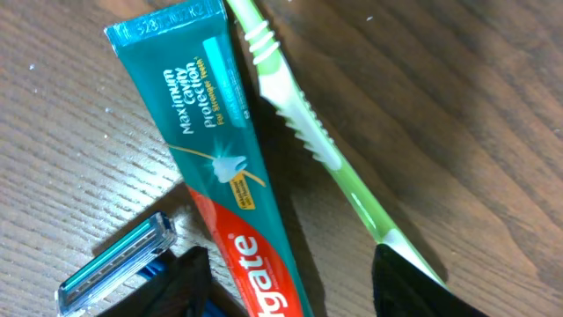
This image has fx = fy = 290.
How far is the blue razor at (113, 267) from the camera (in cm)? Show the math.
Real span ~ 1.1 cm
Endpoints: (102, 252), (123, 280)
Apparent span = sqrt((123 - 102)**2 + (280 - 252)**2) = 35 px
Depth = focal length * real span / apparent span = 290 * 1.1 / 35 = 9.1 cm
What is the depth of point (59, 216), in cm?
9.8
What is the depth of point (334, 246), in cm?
11.3
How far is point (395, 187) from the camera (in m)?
0.11
